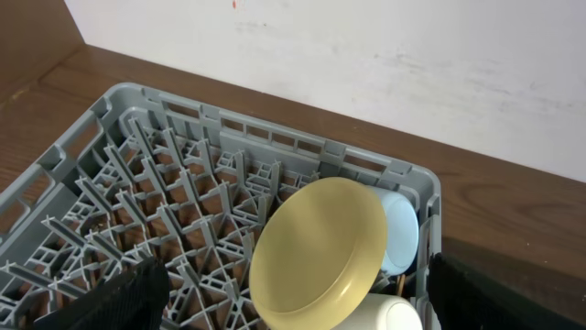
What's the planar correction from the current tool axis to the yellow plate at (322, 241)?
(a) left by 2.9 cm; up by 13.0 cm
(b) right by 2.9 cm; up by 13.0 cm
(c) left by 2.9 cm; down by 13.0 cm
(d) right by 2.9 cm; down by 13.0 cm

(d)

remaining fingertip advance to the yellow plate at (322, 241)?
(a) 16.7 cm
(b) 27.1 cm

(a)

